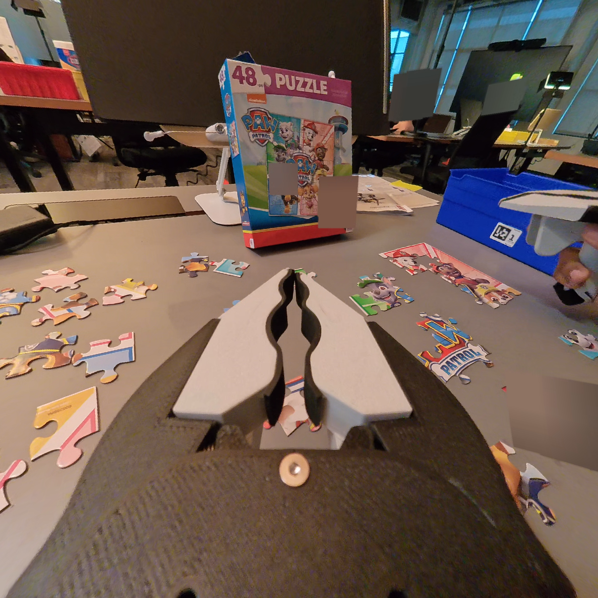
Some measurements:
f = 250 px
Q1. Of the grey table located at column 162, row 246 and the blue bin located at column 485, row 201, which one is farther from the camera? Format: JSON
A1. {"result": "blue bin"}

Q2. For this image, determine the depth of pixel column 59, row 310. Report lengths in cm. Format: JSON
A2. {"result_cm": 24.4}

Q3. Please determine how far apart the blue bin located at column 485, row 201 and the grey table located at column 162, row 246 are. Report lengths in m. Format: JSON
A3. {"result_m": 0.548}

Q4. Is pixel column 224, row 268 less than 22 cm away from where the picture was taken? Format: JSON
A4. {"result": false}

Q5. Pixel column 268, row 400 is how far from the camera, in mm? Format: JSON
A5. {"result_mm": 69}

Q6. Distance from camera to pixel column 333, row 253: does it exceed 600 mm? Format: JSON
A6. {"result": false}

